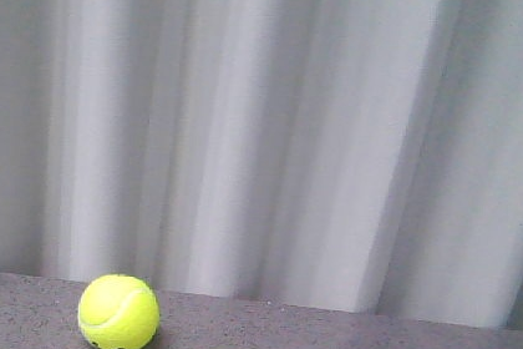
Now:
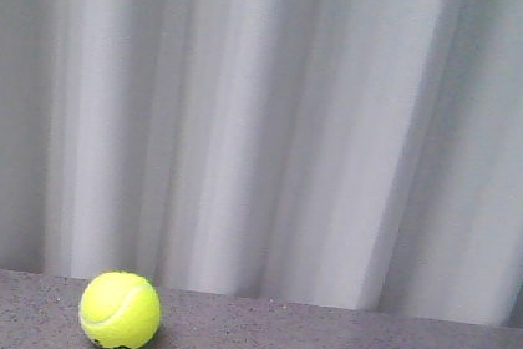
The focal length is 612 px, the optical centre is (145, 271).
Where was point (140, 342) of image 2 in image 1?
[138, 344]
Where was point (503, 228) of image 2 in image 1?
[501, 231]
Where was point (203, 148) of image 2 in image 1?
[201, 151]
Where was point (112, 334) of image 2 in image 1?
[111, 337]
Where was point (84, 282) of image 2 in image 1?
[82, 284]
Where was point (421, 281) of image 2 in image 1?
[419, 283]
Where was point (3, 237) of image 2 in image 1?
[1, 239]
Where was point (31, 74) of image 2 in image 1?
[30, 77]
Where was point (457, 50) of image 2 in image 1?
[455, 53]
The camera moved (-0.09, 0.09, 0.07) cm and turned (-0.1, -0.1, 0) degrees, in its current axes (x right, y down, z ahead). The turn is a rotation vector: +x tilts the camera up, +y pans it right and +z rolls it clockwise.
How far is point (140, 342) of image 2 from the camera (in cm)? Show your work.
Same point in image 1: (138, 344)
Lens distortion: small
Corrected for the turn = (138, 344) rotated by (0.1, 0.1, 0) degrees = (139, 343)
Disparity in x = 139 - 140 = -1 px, too small to triangulate
Estimated depth ~ 49.9 cm
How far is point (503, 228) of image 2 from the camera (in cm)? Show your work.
Same point in image 1: (501, 231)
Lens distortion: small
Corrected for the turn = (501, 231) rotated by (0.1, 0.1, 0) degrees = (502, 230)
Disparity in y = 230 - 228 = 2 px, too small to triangulate
Estimated depth ~ 61.5 cm
